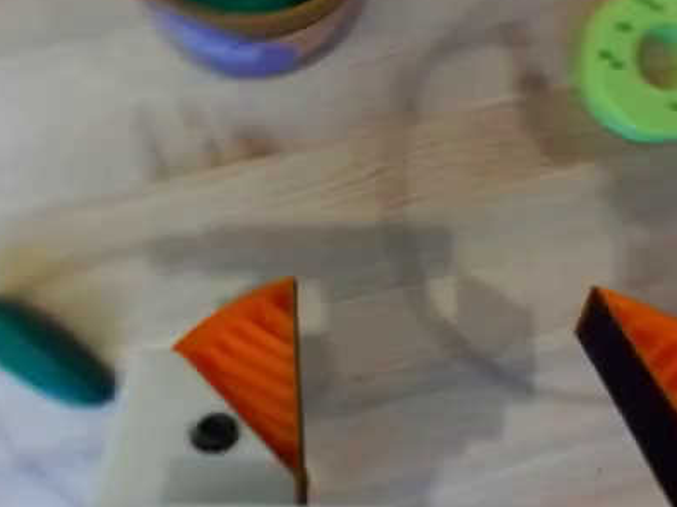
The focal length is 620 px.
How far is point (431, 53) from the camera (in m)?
0.365
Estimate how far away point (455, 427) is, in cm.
36.4
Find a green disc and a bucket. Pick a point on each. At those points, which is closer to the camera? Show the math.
Green disc: at (657, 67), depth ≈ 36.5 cm
Bucket: at (261, 43), depth ≈ 29.4 cm
Depths: 29.4 < 36.5
Closer to the camera: bucket
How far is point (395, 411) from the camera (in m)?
0.363
